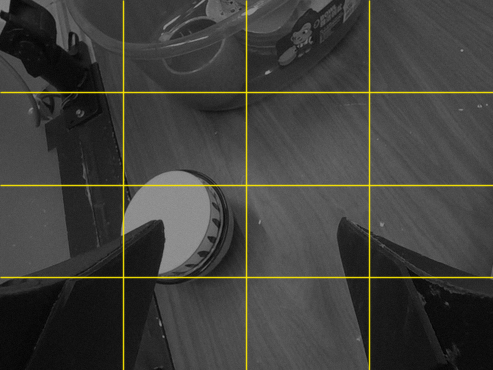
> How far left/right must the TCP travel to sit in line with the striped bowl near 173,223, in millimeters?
79 mm left.
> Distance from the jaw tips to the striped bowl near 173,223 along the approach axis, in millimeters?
89 mm.
